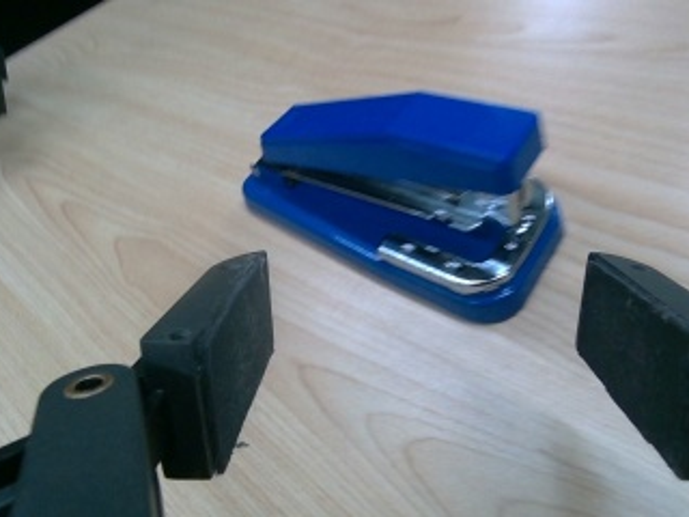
1. How much jaw opening does the blue stapler @ (388,173) require in cm?
6.6 cm, roughly.
2. Let me know the depth of the blue stapler @ (388,173). Measure in cm.
Roughly 15.2 cm.
3. How much does the blue stapler @ (388,173) measure along its longest side in cm?
That's around 11.5 cm.
